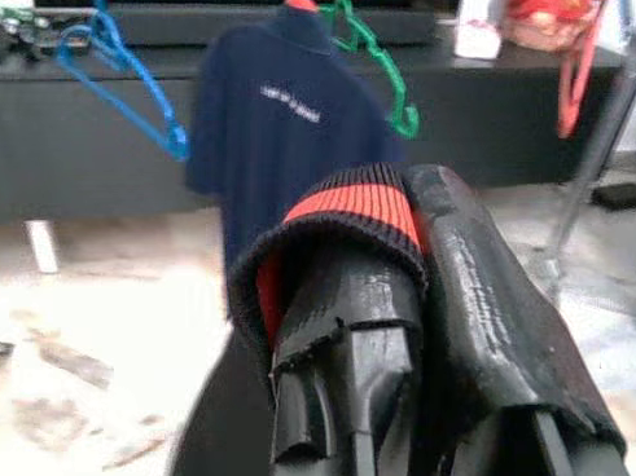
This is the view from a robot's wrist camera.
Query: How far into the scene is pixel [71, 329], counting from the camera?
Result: Close to 119.2 centimeters.
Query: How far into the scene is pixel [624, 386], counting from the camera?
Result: Close to 117.5 centimeters.
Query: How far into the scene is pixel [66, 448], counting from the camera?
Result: Close to 96.3 centimeters.
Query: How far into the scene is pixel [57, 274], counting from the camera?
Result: Close to 134.2 centimeters.
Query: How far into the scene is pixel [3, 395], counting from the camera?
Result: Close to 103.9 centimeters.
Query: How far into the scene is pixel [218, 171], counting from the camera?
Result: Close to 83.3 centimeters.
